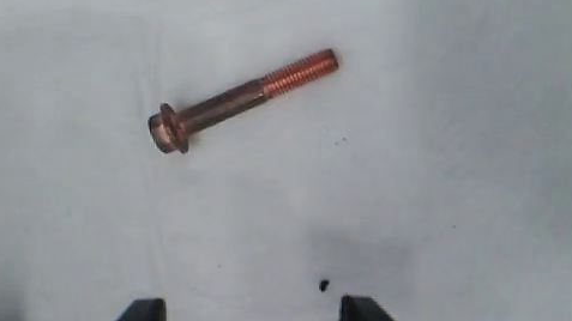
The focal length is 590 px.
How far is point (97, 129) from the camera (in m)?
0.254
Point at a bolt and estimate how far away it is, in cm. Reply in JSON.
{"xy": [242, 101], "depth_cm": 23.4}
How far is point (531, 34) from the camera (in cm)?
22.0
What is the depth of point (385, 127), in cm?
22.7
